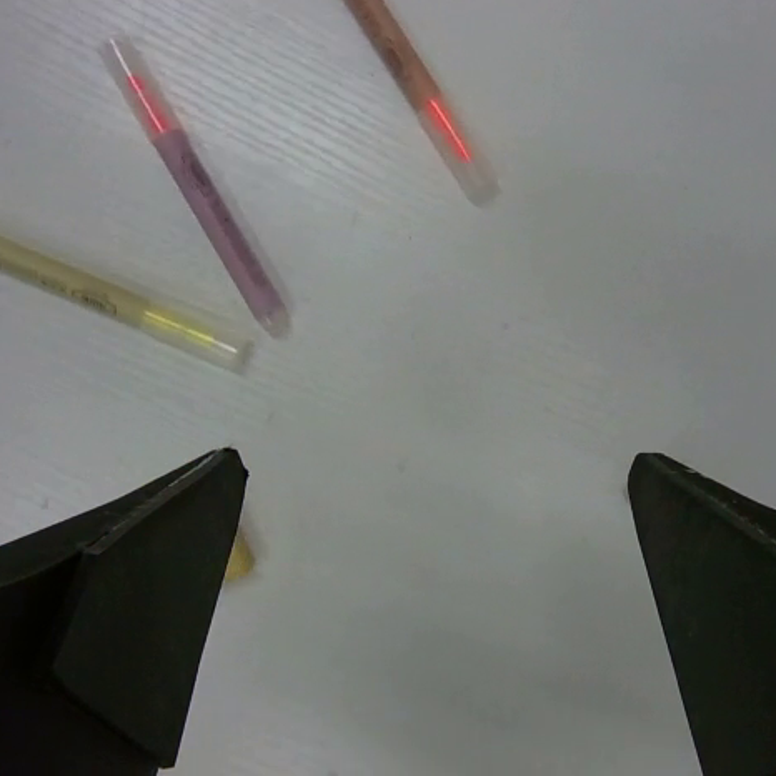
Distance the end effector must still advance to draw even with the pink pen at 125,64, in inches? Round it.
Approx. 6 in.
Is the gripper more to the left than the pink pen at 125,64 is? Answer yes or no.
no
